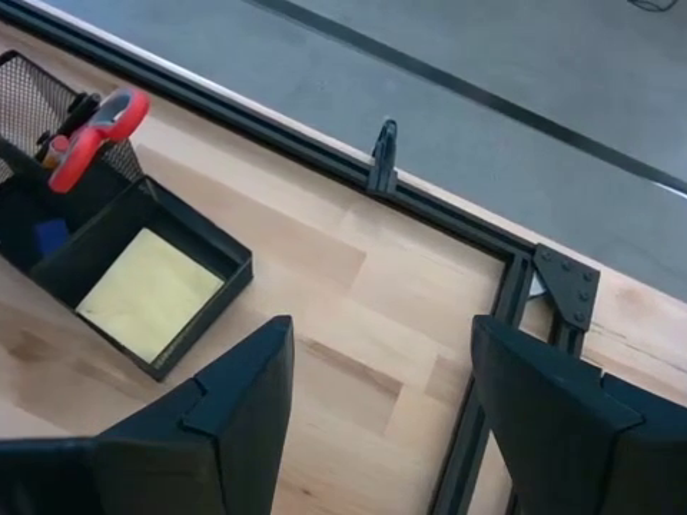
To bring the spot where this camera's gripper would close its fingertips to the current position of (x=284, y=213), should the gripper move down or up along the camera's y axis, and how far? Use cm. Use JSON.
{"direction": "up", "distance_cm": 5.6}

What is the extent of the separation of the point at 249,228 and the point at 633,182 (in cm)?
166.5

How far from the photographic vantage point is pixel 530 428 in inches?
3.16

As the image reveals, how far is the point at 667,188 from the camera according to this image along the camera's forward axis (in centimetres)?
162.4

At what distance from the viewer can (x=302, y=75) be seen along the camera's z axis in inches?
64.12

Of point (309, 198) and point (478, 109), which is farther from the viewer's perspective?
point (478, 109)

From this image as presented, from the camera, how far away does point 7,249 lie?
356 millimetres

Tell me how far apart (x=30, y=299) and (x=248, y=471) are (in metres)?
0.352

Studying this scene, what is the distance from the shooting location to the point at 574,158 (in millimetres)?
1637

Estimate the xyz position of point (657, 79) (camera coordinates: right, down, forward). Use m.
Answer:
(1.279, -0.725, 1.856)

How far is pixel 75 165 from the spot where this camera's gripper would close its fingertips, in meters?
0.218

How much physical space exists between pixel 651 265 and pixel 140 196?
160.3 centimetres

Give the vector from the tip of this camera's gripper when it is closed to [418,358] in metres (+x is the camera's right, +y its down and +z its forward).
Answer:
(0.048, 0.062, 0.262)

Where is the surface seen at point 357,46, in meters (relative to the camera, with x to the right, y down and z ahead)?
(0.052, -0.787, 1.730)

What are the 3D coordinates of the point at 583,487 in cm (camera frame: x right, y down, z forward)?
(3.5, 3.3, 6.6)

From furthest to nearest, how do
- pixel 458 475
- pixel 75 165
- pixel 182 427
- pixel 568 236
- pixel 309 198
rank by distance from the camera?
pixel 568 236 → pixel 309 198 → pixel 458 475 → pixel 75 165 → pixel 182 427

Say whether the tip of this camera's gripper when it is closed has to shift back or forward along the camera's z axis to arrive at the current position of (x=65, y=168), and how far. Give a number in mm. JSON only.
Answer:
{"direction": "forward", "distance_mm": 140}

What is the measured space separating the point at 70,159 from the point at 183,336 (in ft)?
0.473

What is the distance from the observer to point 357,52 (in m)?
1.715

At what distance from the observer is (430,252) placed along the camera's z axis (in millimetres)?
411

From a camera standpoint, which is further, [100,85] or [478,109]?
[478,109]

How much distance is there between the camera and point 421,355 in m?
0.372

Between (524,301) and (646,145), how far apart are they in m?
1.702

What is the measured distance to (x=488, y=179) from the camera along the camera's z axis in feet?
5.062

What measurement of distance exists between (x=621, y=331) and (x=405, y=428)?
218 millimetres

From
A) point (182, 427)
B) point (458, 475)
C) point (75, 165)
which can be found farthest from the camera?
point (458, 475)

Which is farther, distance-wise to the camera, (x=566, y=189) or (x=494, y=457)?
(x=566, y=189)
